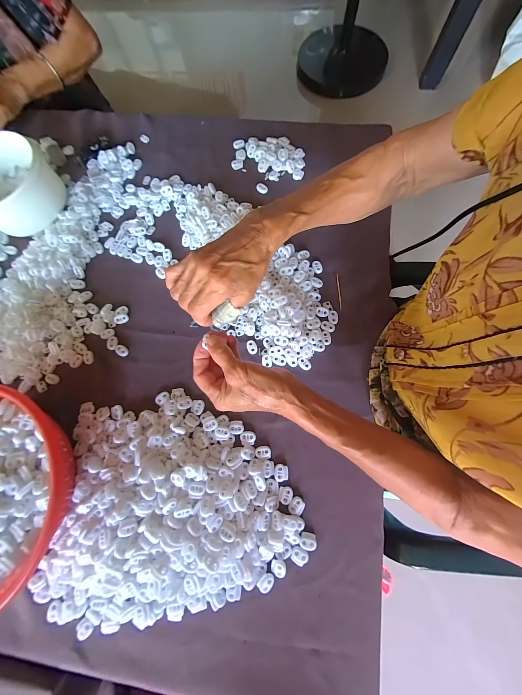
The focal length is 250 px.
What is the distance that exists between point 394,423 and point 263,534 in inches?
9.00

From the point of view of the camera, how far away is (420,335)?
302 millimetres

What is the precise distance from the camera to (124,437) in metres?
0.35

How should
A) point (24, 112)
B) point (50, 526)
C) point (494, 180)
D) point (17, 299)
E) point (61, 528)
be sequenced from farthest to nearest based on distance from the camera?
point (24, 112) > point (17, 299) > point (61, 528) > point (50, 526) > point (494, 180)

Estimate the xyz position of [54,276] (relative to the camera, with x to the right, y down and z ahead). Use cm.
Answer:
(-34.7, -11.9, 41.3)

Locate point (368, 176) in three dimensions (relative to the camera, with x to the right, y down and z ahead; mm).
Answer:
(120, -191, 275)

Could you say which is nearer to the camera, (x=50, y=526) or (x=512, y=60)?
(x=50, y=526)

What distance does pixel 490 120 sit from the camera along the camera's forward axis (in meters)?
0.20

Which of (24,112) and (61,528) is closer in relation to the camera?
(61,528)

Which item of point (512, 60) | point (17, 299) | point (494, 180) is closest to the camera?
point (494, 180)

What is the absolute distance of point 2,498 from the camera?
0.900 ft

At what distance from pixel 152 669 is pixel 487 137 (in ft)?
2.13

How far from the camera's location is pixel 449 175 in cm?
26.3

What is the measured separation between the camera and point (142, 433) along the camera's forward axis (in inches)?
13.86

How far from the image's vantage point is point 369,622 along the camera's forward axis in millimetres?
301

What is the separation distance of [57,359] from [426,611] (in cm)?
211.7

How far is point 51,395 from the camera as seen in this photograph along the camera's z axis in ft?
1.25

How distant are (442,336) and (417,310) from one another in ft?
0.21

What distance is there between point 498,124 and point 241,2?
6.434 feet

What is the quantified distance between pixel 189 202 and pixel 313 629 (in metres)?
0.66

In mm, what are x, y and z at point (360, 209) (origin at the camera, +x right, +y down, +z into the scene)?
(121, -167, 298)

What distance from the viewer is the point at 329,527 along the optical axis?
1.087ft

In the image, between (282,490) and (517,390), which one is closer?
(517,390)
